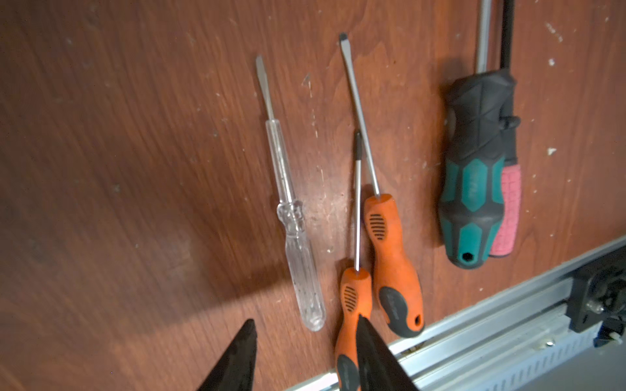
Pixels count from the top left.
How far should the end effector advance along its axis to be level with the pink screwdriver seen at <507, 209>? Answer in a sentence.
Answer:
The pink screwdriver seen at <507, 209> is 4.6 centimetres ahead.
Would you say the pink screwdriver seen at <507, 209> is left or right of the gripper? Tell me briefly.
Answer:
Confirmed: right.
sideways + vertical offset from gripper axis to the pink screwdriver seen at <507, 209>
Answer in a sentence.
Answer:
To center the pink screwdriver seen at <507, 209> on the tool axis, the gripper moves 11.4 centimetres right and 2.7 centimetres up.
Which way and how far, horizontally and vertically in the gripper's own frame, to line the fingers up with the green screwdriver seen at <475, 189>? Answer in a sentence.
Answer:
The alignment correction needed for the green screwdriver seen at <475, 189> in the end effector's frame is 8.6 centimetres right and 4.2 centimetres up.
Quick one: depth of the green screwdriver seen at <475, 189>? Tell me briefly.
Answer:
11.1 centimetres, roughly.
